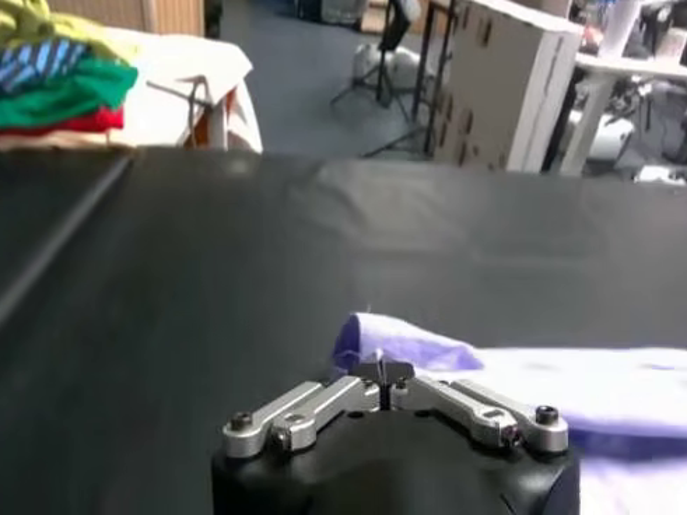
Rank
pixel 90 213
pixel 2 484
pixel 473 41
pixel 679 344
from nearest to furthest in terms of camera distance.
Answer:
pixel 2 484 → pixel 679 344 → pixel 90 213 → pixel 473 41

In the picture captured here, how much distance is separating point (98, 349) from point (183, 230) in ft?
0.451

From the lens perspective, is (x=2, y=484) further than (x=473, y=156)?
No

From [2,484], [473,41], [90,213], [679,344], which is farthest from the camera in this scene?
[473,41]

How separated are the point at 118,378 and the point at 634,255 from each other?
0.421 m

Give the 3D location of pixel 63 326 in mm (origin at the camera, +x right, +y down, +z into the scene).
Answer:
(-184, 46, 309)

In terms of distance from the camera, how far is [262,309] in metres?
0.330

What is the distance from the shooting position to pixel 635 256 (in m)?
0.402

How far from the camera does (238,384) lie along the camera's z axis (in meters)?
0.277

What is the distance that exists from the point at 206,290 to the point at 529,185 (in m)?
0.359

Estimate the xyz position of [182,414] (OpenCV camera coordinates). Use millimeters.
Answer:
(-90, 88, 259)

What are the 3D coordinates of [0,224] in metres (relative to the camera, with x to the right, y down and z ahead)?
(-0.290, -0.028, 0.400)

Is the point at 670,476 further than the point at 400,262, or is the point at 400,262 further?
the point at 400,262

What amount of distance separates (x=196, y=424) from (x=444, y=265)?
22.3cm

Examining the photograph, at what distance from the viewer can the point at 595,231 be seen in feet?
1.414

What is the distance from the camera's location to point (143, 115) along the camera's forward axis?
2.012 ft

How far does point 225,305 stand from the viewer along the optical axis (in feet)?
1.085

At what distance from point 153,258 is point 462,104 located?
1.642 metres

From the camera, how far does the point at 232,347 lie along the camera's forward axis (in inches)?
11.80

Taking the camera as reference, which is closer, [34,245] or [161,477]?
[161,477]

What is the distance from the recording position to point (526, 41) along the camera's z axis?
1.294 m

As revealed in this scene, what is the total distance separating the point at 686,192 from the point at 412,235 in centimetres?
34.5

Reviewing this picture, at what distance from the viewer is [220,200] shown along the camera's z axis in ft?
1.463
